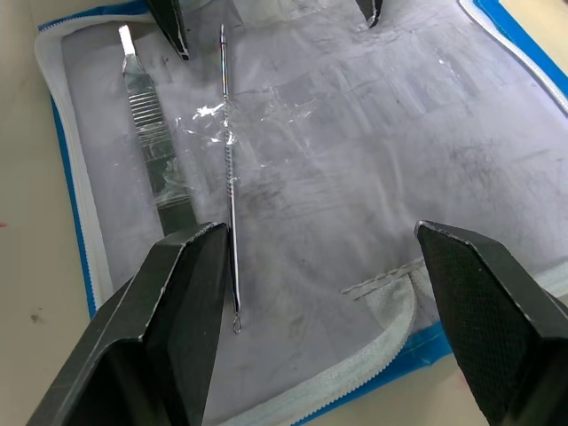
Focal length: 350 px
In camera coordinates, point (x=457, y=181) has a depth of 117 millimeters.
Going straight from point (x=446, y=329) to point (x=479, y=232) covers 37 millimeters.
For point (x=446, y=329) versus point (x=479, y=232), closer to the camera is point (x=446, y=329).
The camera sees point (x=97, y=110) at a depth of 125 millimeters.
